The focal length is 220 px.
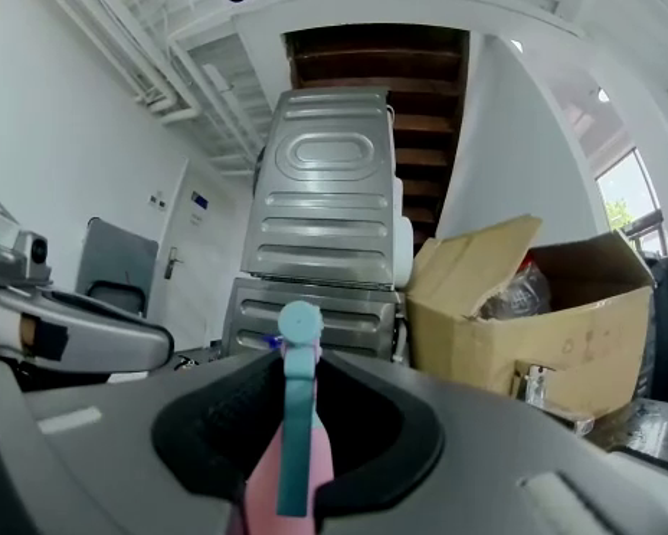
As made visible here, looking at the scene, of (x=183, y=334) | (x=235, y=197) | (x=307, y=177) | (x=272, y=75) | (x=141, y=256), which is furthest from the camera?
(x=235, y=197)

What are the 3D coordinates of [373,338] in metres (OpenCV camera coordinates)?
(0.111, 0.197, 0.593)

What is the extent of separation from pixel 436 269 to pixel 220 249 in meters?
2.715

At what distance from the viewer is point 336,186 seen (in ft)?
2.190

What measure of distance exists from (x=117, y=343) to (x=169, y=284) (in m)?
2.329

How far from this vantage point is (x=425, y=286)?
642mm

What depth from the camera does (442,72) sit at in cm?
110.7

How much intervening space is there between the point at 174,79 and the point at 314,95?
4.219 feet

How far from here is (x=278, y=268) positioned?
63.8cm

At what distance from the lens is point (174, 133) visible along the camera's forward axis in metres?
1.550

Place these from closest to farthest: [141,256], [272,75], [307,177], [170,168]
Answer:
[307,177] < [272,75] < [141,256] < [170,168]

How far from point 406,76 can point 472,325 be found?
1689 millimetres

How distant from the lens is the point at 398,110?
135.7 centimetres

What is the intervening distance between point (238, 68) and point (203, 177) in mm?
1307

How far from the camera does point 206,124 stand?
1.746 m

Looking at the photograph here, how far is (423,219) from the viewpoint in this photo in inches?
75.51

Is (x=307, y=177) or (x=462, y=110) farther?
(x=462, y=110)

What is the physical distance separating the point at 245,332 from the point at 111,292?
134.0 cm

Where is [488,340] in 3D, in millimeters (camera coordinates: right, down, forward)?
(259, 123, 324)

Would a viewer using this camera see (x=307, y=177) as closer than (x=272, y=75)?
Yes

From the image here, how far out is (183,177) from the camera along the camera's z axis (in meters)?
1.800

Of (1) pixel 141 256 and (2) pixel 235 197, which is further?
(2) pixel 235 197

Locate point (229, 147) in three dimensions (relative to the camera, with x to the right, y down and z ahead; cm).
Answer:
(-122.1, -143.3, 214.5)
